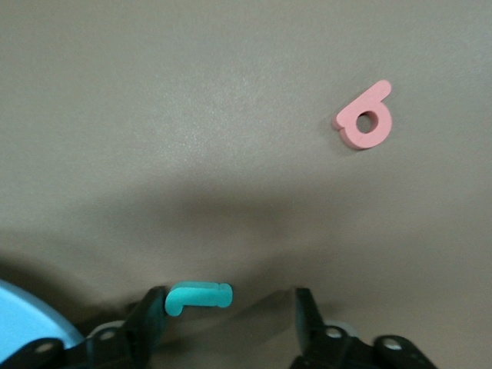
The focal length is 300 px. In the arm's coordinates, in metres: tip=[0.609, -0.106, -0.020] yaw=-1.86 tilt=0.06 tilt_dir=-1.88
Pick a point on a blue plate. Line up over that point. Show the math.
Blue plate: pixel (24, 315)
Where the gripper would land: (229, 300)
Gap right in the picture: about -0.091 m
Gap up in the picture: about 0.009 m, ignoring height (the point only appears below the landing spot because of the viewpoint)
Picture right, in the arm's axes = (cos(yaw), sin(yaw)) = (cos(-1.86), sin(-1.86)) = (-0.285, -0.958)
Picture up, in the arm's axes = (-sin(yaw), cos(yaw)) = (0.958, -0.285)
Move = gap right * picture right + gap up * picture up = -0.091 * (-0.285, -0.958) + 0.009 * (0.958, -0.285) = (0.035, 0.085) m
Target = tip + move = (0.609, -0.106) + (0.035, 0.085) = (0.644, -0.021) m
Length of the move = sqrt(0.035^2 + 0.085^2) = 0.092 m
Lined up before moving (within 0.02 m)? 0.092 >= 0.02, so no
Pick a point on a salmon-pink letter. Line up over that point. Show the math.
Salmon-pink letter: pixel (365, 118)
Where the gripper would land: (229, 300)
Gap right in the picture: about 0.071 m
Gap up in the picture: about 0.097 m
Picture right, in the arm's axes = (cos(yaw), sin(yaw)) = (cos(-1.86), sin(-1.86)) = (-0.285, -0.958)
Picture up, in the arm's axes = (-sin(yaw), cos(yaw)) = (0.958, -0.285)
Move = gap right * picture right + gap up * picture up = 0.071 * (-0.285, -0.958) + 0.097 * (0.958, -0.285) = (0.073, -0.096) m
Target = tip + move = (0.609, -0.106) + (0.073, -0.096) = (0.682, -0.202) m
Length of the move = sqrt(0.073^2 + (-0.096)^2) = 0.121 m
Lined up before moving (within 0.02 m)? 0.121 >= 0.02, so no
